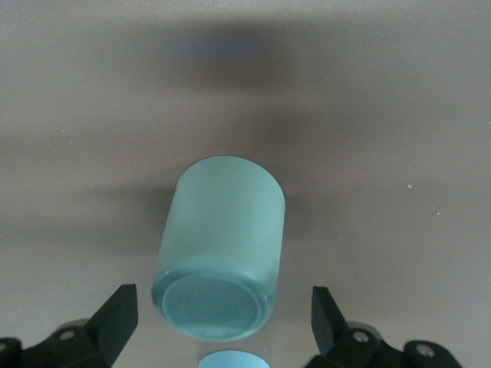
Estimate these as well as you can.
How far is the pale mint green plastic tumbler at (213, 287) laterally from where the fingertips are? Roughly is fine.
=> Roughly 4 millimetres to the left for the pale mint green plastic tumbler at (213, 287).
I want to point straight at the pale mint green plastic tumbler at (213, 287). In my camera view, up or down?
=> It's up.
